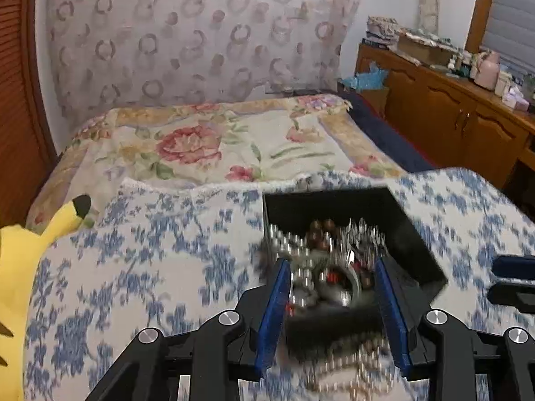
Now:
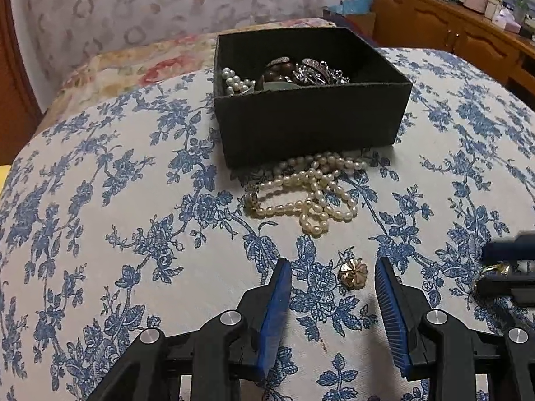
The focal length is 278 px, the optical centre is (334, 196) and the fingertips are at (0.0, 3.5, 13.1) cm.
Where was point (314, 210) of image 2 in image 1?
[361, 386]
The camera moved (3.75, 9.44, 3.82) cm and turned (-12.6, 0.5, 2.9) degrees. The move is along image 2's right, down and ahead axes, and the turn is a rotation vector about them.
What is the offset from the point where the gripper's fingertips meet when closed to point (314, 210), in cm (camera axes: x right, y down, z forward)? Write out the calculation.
In image 1: (361, 386)
Lens distortion: too large to triangulate
Estimated depth ≈ 16.8 cm
Right of the camera = (x - centre x) · depth / focal length = (314 - 334) · 16.8 / 278 = -1.2 cm
Down from the camera = (y - centre y) · depth / focal length = (210 - 196) · 16.8 / 278 = 0.8 cm
Offset = (right, down, depth) - fingertips = (-1.2, 0.8, 16.8) - (0.0, 3.5, 13.1) = (-1.2, -2.7, 3.7) cm
Would closing now pinch that exact spot? no
